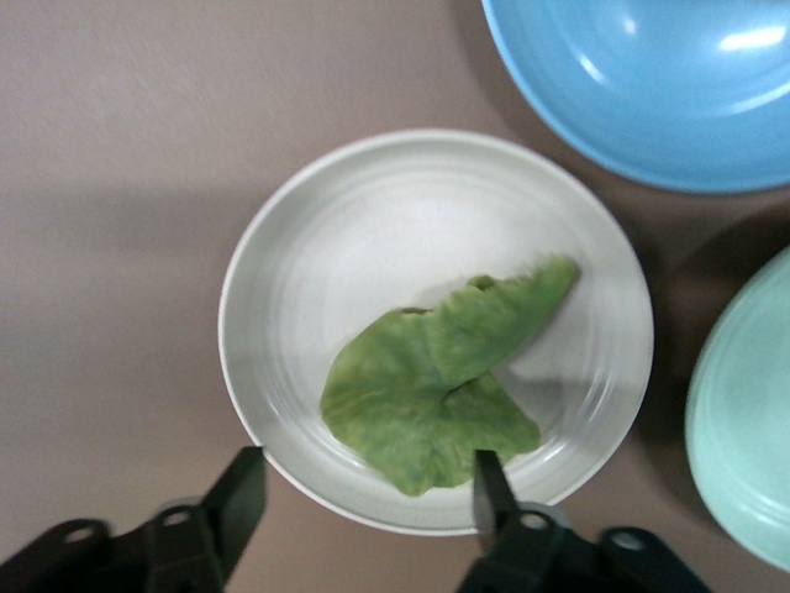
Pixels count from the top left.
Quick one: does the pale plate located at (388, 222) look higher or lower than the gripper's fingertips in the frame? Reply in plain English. In the frame, the pale plate located at (388, 222) appears higher than the gripper's fingertips.
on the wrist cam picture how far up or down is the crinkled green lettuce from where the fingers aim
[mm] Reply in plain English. A correction of 7 millimetres up.
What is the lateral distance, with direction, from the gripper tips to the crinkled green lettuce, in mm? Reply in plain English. Maybe 17 millimetres right.
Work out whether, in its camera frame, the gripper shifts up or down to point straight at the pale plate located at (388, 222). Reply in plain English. It's up.
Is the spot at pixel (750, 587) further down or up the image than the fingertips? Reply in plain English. In the image, the spot at pixel (750, 587) appears further down.
